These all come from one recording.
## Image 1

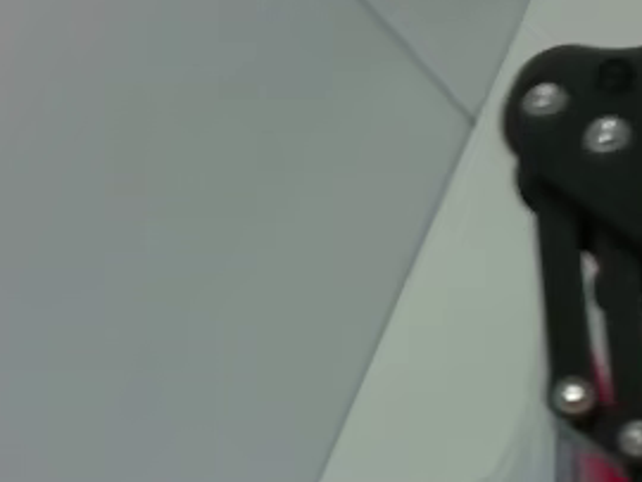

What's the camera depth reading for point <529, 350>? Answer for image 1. 22.1 inches, roughly.
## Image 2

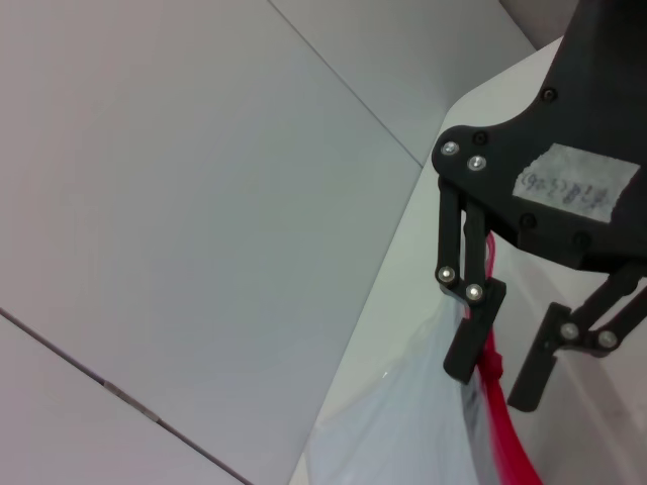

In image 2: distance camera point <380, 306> 23.7 inches or so.
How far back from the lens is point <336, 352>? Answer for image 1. Estimated at 25.1 inches.
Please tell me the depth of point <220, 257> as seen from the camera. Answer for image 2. About 20.4 inches from the camera.
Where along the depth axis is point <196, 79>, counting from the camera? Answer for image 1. It's roughly 24.1 inches from the lens.
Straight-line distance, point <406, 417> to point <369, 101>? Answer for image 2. ~14.9 inches
